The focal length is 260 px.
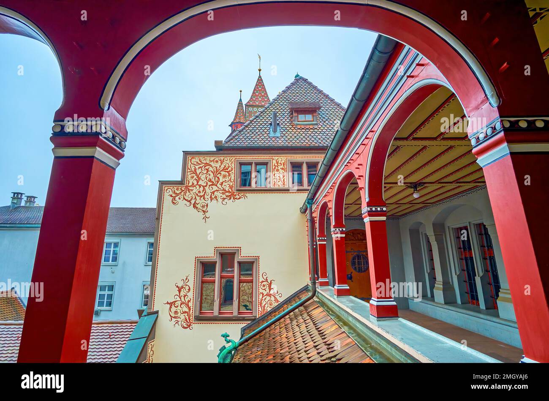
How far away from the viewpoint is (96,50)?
1818mm

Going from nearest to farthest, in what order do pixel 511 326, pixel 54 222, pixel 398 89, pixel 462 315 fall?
pixel 54 222 → pixel 398 89 → pixel 511 326 → pixel 462 315

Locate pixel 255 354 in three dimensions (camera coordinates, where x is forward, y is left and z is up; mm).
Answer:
(4578, 325, -2670)

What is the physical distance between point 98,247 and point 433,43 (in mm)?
2571

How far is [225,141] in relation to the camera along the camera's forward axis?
926 cm

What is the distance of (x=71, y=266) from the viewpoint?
4.99ft

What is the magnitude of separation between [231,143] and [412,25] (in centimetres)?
787

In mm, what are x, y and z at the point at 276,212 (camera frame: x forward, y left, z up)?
(8672, -76, -388)

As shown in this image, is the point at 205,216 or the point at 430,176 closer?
the point at 430,176

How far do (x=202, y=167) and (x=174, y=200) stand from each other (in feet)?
4.55

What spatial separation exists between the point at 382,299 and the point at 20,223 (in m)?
22.0

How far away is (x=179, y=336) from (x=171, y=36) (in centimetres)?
794

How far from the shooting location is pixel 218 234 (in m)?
8.41

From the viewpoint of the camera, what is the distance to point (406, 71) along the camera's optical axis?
224 cm

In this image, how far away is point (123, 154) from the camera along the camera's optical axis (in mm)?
1947

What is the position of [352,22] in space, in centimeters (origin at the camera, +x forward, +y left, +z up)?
(196, -58, 131)

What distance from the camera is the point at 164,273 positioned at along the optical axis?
8047 millimetres

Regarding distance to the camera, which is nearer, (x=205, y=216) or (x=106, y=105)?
(x=106, y=105)

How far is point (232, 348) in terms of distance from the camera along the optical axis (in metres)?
5.45

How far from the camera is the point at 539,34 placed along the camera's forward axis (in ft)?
6.04

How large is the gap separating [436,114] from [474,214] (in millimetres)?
5139

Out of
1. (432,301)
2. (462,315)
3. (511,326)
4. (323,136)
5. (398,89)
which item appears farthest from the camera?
(323,136)

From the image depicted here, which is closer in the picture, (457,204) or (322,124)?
(457,204)
